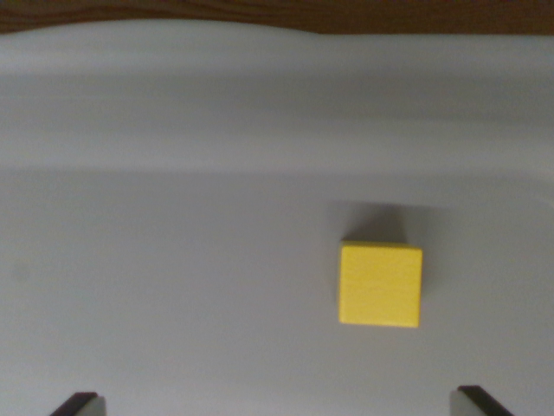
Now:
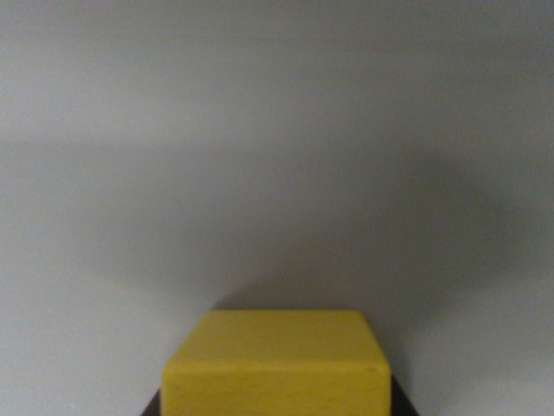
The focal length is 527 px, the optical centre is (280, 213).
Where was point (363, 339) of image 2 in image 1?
[398, 245]
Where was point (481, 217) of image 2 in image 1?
[443, 202]
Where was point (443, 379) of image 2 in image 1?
[430, 271]
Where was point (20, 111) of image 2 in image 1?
[249, 163]
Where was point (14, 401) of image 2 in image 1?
[243, 288]
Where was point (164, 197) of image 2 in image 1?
[309, 197]
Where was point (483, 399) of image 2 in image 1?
[447, 279]
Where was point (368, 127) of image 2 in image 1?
[395, 166]
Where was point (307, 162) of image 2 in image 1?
[370, 181]
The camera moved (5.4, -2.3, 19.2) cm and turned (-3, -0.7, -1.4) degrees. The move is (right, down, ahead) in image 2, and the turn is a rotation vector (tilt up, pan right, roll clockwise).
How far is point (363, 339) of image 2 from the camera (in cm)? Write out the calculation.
In image 1: (398, 245)
Lens distortion: small
Corrected for the turn = (398, 245) rotated by (3, 0.7, 1.4) degrees = (404, 220)
Parallax in y = 220 − 339 = -119 px
Pixels from centre = 220 − 213 = 7 px
Depth = (focal length × move down − pixels from centre × move ahead) ÷ parallax = (527 × (-2.3) − 7 × 19.2) ÷ (-119) = (-1212.1 − 134.4) ÷ (-119) = -1346.5 ÷ (-119) = 11.3 cm
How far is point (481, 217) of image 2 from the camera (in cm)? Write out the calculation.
In image 1: (443, 202)
Lens distortion: small
Corrected for the turn = (443, 202) rotated by (3, 0.7, 1.4) degrees = (451, 178)
Parallax in y = 178 − 217 = -39 px
Pixels from centre = 178 − 213 = -35 px
Depth = (focal length × move down − pixels from centre × move ahead) ÷ parallax = (527 × (-2.3) − (-35) × 19.2) ÷ (-39) = (-1212.1 − (-672)) ÷ (-39) = -540.1 ÷ (-39) = 13.8 cm
